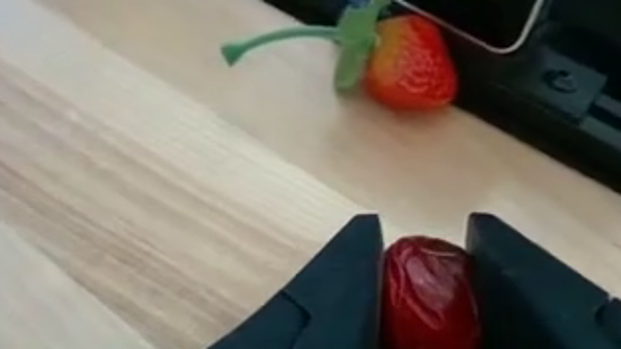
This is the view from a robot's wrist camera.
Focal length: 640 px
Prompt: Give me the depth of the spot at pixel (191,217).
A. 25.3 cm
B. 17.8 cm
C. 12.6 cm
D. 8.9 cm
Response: C. 12.6 cm

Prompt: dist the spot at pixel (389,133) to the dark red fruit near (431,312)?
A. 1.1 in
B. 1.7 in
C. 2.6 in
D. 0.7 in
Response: C. 2.6 in

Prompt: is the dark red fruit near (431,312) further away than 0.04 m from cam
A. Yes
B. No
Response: A. Yes

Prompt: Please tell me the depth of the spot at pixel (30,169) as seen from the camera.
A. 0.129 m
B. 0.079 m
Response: A. 0.129 m

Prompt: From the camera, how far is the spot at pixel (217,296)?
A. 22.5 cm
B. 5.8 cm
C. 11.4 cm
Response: C. 11.4 cm

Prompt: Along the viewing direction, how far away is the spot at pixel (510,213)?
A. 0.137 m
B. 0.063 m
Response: A. 0.137 m

